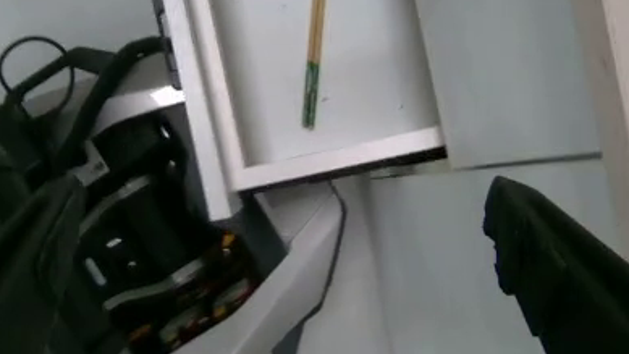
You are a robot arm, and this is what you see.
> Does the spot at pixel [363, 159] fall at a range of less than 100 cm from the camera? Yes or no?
Yes.
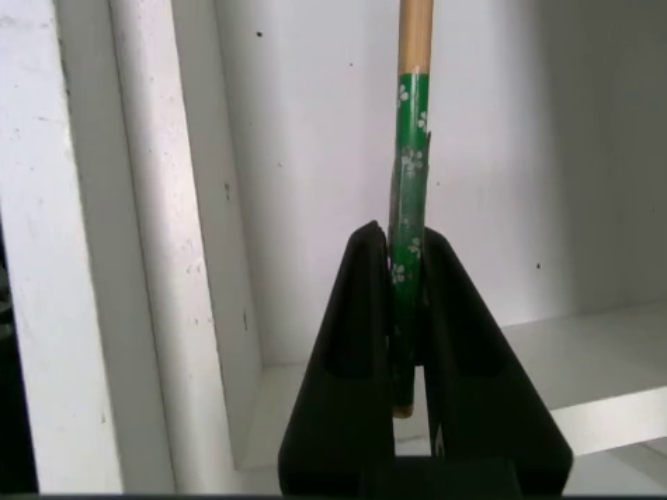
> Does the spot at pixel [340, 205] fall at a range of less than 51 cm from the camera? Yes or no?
Yes.
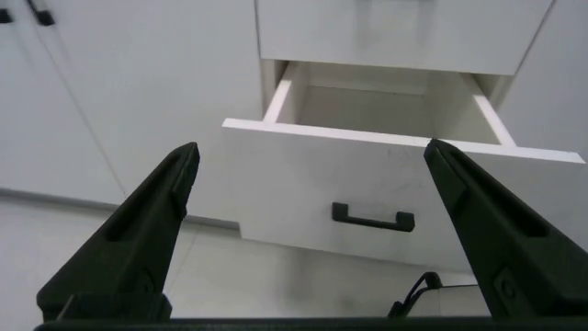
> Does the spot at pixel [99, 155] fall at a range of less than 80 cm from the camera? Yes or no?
Yes.
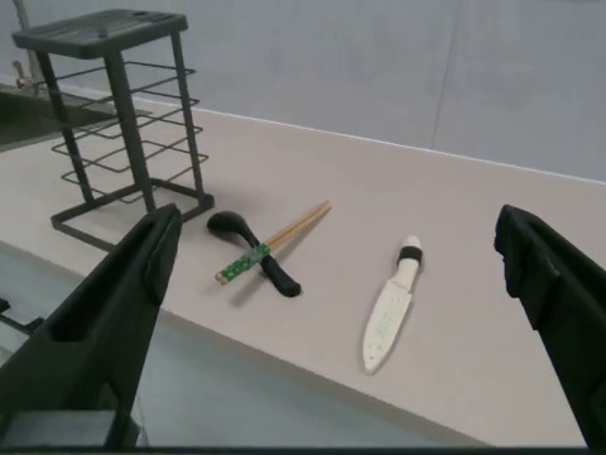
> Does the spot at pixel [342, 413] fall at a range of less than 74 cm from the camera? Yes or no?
Yes.
